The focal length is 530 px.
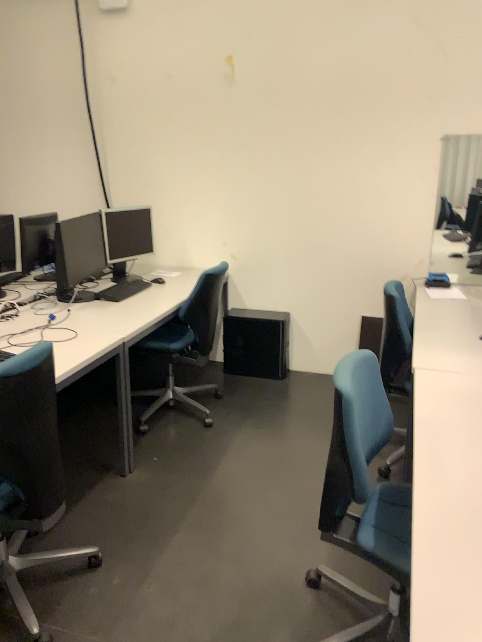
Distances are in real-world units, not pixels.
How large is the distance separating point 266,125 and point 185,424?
80.5 inches

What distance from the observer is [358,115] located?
11.2ft

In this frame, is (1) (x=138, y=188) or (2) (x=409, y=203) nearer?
(2) (x=409, y=203)

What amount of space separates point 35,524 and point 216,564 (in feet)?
2.31

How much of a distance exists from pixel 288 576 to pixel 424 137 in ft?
8.77

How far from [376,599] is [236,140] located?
2927 millimetres

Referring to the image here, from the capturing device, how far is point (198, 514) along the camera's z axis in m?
2.36

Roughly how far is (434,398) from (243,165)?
2427 millimetres

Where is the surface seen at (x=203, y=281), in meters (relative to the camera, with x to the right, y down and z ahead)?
(-0.21, -0.19, 3.05)

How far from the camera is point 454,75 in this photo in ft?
10.5

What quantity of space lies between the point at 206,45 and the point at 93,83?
0.90 m

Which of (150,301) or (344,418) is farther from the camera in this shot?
(150,301)

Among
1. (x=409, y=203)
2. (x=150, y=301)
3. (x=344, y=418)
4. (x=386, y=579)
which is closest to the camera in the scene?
(x=344, y=418)

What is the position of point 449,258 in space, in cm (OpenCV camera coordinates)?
(137, -36, 349)

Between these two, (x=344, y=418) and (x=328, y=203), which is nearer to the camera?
(x=344, y=418)

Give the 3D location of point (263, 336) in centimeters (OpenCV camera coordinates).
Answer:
(16, 15, 371)

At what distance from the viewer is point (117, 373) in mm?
2545

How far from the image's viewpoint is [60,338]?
241 centimetres

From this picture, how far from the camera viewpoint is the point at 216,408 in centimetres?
339

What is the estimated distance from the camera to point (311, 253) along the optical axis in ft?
12.4

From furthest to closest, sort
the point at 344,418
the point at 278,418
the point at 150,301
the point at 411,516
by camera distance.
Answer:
the point at 278,418 → the point at 150,301 → the point at 344,418 → the point at 411,516

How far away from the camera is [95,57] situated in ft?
12.5

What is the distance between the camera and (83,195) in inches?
165
